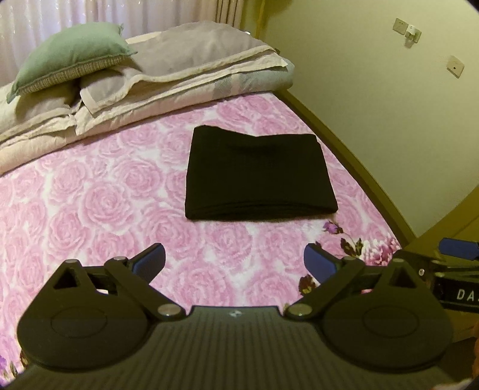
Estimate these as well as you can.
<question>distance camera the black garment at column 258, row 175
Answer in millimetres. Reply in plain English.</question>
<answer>The range from the camera to the black garment at column 258, row 175 is 514 millimetres.</answer>
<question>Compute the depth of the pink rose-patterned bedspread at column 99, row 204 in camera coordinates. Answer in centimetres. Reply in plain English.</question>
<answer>Relative to the camera, the pink rose-patterned bedspread at column 99, row 204 sits at a depth of 43.9 centimetres.</answer>
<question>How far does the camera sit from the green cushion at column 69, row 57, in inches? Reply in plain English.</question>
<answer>The estimated depth of the green cushion at column 69, row 57 from the camera is 15.1 inches.</answer>
